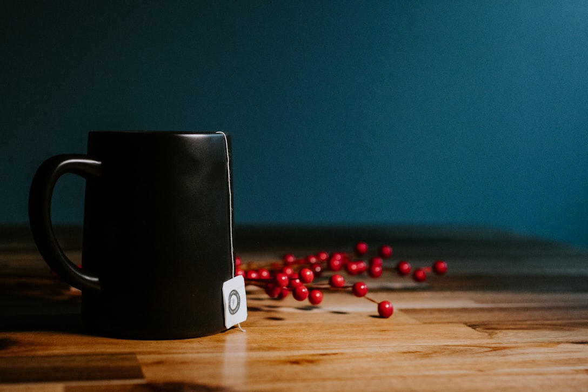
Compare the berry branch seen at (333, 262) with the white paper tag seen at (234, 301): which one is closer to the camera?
The white paper tag

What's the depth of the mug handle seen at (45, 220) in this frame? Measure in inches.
Roughly 25.3 inches

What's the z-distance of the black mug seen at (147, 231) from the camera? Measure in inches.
Roughly 26.2 inches

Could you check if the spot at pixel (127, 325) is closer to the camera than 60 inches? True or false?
True

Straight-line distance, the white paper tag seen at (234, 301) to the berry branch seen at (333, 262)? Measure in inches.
Roughly 7.1 inches

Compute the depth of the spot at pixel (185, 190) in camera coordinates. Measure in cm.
Roughly 67.1 centimeters

